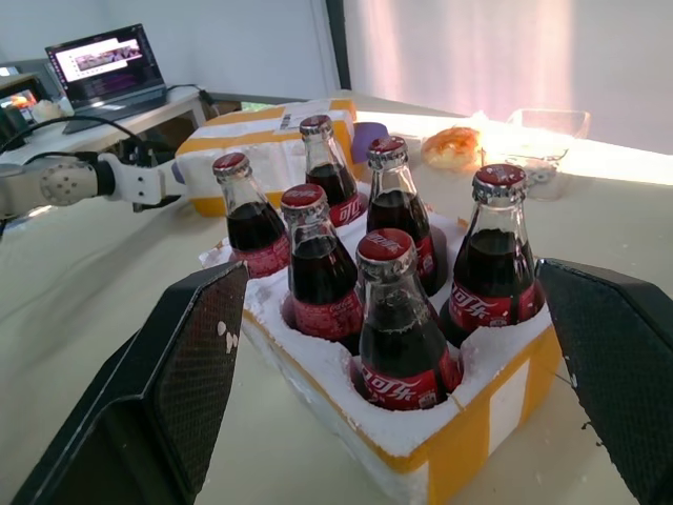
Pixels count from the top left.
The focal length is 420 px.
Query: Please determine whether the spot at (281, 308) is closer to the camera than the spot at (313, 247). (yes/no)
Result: no
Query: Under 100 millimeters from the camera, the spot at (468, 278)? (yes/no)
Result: no
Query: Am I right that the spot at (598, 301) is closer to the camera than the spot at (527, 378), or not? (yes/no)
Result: yes
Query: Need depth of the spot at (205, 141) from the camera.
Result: approximately 602 millimeters
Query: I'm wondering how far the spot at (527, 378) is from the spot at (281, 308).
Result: approximately 170 millimeters
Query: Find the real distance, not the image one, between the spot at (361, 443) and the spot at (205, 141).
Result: approximately 493 millimeters
